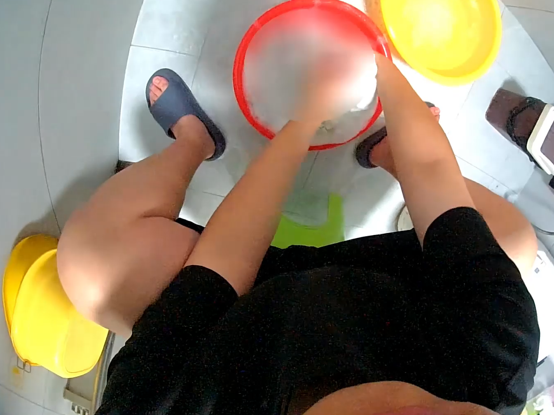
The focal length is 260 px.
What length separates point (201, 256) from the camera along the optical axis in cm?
30.7

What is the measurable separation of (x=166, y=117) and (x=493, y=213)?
0.736 meters

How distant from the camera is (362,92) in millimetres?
447

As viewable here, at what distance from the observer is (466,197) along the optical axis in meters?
0.280

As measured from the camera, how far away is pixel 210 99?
617 mm

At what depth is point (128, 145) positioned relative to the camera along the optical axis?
0.657 metres

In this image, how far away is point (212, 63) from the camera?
1.839 feet

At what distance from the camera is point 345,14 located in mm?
385

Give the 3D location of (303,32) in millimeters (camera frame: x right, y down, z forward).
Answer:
(39, -334, 400)

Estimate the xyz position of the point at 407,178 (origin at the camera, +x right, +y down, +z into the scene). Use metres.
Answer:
(0.196, -0.043, 0.348)

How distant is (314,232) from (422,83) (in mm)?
562

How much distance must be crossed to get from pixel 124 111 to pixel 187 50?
10.26 inches

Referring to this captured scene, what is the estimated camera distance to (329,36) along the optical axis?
393mm

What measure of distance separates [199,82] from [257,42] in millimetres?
227

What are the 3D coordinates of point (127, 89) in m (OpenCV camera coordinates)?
(-0.431, -0.317, 0.565)

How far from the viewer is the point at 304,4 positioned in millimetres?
387
